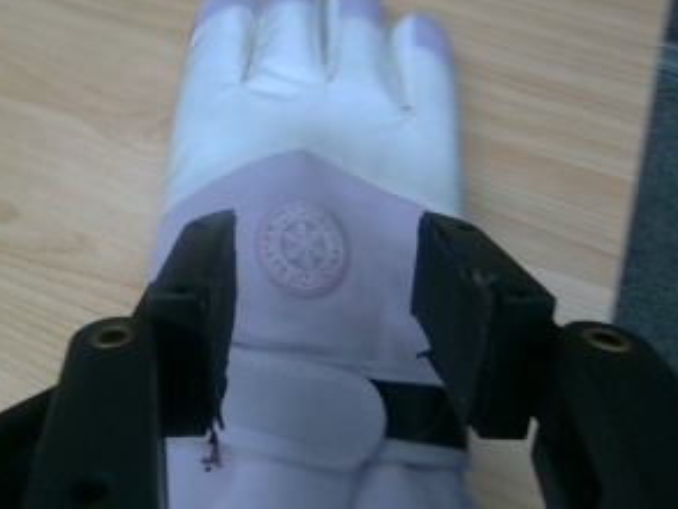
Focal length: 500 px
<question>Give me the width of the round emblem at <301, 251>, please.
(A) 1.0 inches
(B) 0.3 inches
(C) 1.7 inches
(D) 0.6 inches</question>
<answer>A</answer>
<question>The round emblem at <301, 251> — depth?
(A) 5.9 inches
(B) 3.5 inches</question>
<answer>A</answer>
